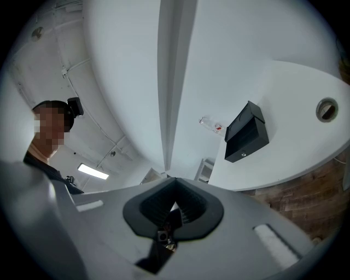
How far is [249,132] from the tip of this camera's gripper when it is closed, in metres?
0.46

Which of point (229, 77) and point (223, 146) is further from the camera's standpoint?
point (223, 146)

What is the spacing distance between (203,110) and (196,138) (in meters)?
0.41

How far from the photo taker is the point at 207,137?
36.84 inches

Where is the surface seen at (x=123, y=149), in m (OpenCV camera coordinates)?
(-1.809, 0.400, 2.581)

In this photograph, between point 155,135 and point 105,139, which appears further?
point 105,139

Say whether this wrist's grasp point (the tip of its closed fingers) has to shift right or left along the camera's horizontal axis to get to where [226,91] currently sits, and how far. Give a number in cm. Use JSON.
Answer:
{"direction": "right", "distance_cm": 39.1}

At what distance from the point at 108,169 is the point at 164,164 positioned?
2101mm

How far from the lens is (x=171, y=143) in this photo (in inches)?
58.60

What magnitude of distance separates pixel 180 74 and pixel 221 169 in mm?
793

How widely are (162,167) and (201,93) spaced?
266.2 centimetres

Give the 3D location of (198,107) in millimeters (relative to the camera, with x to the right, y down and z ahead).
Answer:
(217, -286, 744)

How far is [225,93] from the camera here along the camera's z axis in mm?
529

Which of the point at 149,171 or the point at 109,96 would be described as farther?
the point at 149,171

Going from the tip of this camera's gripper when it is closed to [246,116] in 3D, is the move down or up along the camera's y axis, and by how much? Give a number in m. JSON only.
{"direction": "up", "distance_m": 0.164}

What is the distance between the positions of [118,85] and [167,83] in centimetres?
71.1

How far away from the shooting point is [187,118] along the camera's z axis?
0.90 meters

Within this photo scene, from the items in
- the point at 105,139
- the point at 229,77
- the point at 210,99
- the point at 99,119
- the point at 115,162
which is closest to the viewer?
the point at 229,77

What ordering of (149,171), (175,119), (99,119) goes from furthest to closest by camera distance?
(149,171) → (99,119) → (175,119)

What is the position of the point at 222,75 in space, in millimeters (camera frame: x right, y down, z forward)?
(327, -435, 449)

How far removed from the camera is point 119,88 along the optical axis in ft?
2.88

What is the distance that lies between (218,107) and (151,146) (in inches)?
57.22

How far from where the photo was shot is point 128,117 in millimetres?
1348

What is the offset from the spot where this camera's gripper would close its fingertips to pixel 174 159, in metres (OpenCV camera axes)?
(-0.010, 0.461, 1.844)

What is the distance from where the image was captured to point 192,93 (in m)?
0.67

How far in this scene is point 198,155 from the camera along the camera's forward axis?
4.282 ft

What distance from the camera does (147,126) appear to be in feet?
3.92
